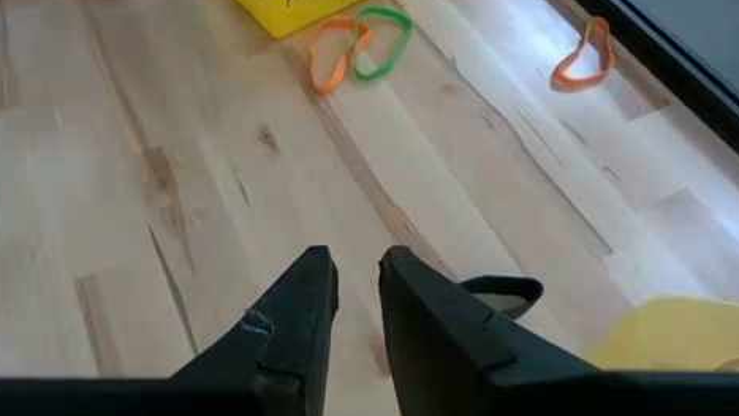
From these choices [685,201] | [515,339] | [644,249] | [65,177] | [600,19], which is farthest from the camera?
[600,19]

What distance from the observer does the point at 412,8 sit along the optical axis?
38.9 centimetres

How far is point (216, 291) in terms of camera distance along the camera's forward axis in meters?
0.262

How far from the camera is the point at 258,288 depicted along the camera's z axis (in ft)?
0.874

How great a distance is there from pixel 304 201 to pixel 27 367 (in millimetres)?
161

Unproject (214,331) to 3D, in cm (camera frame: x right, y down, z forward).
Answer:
(-7.7, 6.1, 25.2)

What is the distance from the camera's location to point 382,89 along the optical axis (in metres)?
0.345

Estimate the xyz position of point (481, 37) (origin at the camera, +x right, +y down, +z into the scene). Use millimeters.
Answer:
(82, -127, 384)

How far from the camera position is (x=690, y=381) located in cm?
3.9

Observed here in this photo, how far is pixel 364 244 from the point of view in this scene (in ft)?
0.945

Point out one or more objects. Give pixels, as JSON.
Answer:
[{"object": "black band", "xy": [500, 288]}]

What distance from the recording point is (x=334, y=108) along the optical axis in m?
0.332

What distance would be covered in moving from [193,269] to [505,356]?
229mm

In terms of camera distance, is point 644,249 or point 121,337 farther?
point 644,249

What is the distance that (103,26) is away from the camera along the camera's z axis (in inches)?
13.29

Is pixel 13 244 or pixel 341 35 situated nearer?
pixel 13 244

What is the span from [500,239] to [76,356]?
0.231 meters

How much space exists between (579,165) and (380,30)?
0.164 m
